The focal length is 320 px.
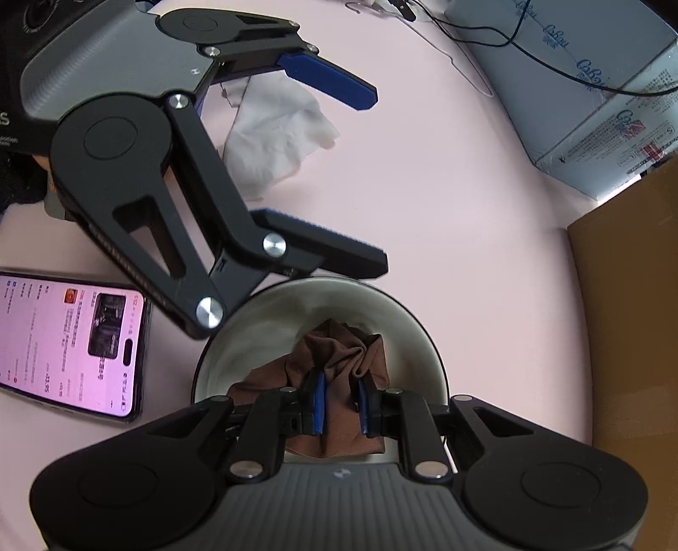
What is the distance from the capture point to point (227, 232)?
86mm

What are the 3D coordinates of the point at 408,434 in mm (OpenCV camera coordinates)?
(16, 32, 71)

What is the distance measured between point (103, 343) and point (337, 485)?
0.15m

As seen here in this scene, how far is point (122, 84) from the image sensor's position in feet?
0.23

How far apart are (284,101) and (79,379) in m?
0.24

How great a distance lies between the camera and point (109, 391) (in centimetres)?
13.2

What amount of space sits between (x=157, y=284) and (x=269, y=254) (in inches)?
1.35

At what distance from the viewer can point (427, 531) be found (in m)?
0.04

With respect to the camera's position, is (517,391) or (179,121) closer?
(179,121)

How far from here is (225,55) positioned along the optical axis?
0.10 m

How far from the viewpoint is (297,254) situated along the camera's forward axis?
0.10m

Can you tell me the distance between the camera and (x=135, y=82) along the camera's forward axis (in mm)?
72

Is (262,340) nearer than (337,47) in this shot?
Yes

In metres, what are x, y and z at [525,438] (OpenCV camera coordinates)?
(0.044, 0.032, 0.060)

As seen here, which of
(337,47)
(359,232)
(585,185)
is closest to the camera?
(359,232)

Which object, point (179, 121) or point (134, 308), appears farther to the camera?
point (134, 308)

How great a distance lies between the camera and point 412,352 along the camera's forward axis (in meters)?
0.14

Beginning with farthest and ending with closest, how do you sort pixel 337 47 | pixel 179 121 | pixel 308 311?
pixel 337 47 > pixel 308 311 > pixel 179 121

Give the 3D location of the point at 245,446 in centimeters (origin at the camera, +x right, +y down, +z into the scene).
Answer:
(-2.1, 3.2, 6.2)

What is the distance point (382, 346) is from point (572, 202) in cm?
36.4

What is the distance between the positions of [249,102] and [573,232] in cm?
35.2

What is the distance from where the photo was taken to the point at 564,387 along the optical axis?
0.24 m

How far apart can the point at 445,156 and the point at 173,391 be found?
0.956 ft
